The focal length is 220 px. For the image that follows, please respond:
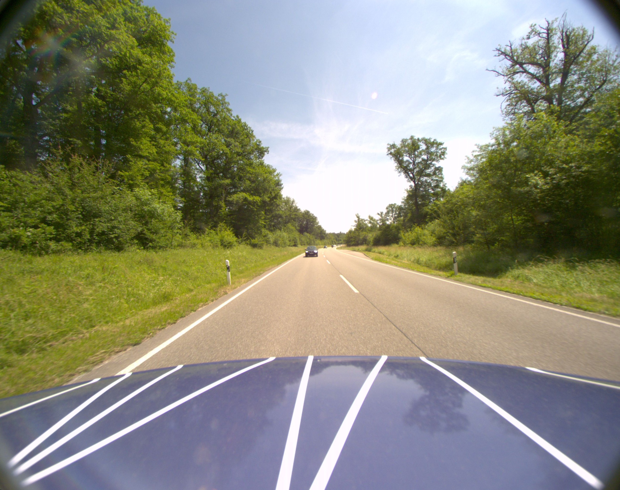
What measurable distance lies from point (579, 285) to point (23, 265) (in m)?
17.2

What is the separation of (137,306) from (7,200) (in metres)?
7.15

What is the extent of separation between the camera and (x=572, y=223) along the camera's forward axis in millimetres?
11223

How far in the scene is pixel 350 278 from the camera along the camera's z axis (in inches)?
409

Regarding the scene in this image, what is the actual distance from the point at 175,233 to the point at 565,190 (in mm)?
23087

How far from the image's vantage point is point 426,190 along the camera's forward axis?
164 ft

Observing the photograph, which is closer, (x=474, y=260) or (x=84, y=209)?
(x=84, y=209)

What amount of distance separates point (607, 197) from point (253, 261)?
23.8 meters

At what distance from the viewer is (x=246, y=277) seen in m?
12.0

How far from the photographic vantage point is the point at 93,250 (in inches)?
394

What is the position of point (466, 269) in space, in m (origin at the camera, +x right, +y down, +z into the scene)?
(9.22, 1.32, 12.92)

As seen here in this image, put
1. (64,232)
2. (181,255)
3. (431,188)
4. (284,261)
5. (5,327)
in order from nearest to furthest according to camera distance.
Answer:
(5,327) → (64,232) → (181,255) → (284,261) → (431,188)

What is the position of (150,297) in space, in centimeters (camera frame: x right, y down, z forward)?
(-511, 161, 693)

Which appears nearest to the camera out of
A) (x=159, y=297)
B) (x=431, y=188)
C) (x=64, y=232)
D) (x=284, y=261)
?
(x=159, y=297)

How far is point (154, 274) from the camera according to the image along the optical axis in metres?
10.3

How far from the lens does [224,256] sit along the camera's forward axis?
19691 millimetres

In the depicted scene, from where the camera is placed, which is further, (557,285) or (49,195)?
(49,195)

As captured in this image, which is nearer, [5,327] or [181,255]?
[5,327]

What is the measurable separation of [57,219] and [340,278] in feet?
40.7

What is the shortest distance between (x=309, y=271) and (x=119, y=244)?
1044 centimetres

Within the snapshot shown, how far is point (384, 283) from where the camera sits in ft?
28.9

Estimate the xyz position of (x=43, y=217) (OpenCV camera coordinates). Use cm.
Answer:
(-1069, -118, 871)

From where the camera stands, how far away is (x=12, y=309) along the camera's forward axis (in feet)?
16.5
